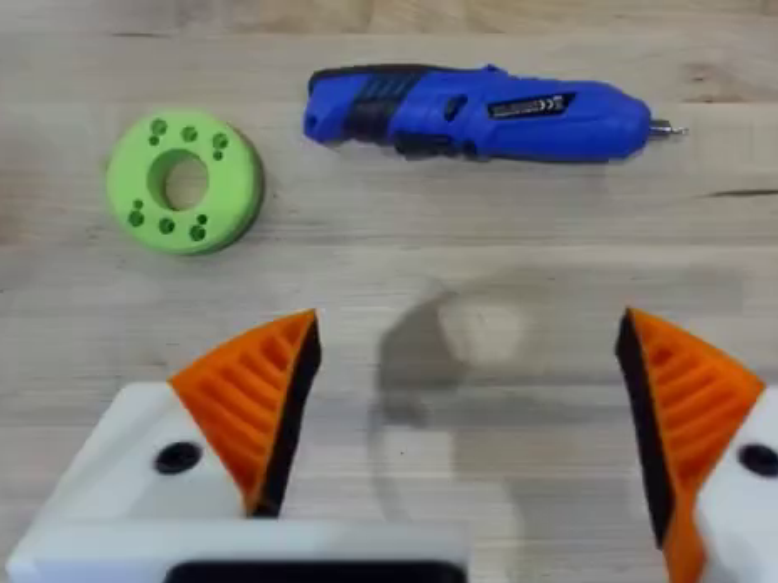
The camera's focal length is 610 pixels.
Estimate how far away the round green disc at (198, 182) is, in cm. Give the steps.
Real size ≈ 9.2 cm
Opposite edges: (108, 182), (260, 182)
Size in pixels = 260 - 108 = 152 px
Depth = focal length * real size / size in pixels = 610 * 9.2 / 152 = 36.9 cm
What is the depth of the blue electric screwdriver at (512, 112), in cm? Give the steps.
Real size ≈ 20.2 cm
Opposite edges: (308, 106), (653, 117)
Size in pixels = sqrt((653 - 308)^2 + (117 - 106)^2) = 345 px
Depth = focal length * real size / size in pixels = 610 * 20.2 / 345 = 35.7 cm
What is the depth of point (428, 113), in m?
0.354
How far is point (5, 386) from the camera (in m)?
0.389
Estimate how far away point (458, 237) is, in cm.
39.0
